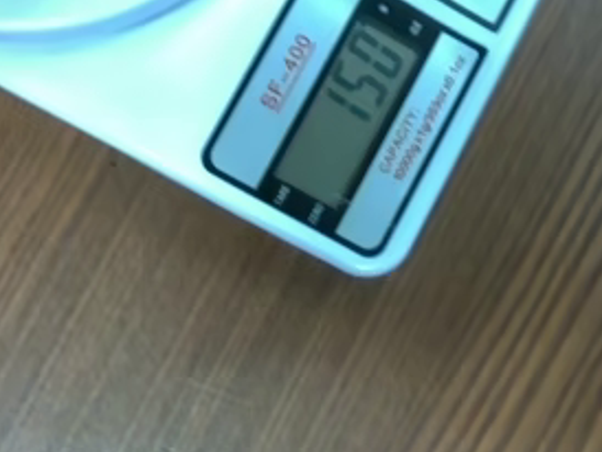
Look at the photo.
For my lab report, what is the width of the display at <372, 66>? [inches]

That'd be about 0.8 in.

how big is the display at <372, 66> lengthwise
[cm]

I'd say 5.0 cm.

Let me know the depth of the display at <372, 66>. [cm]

Roughly 19.9 cm.

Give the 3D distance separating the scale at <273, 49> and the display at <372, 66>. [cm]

It comes to 2.8 cm.

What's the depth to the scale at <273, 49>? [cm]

About 19.5 cm from the camera.

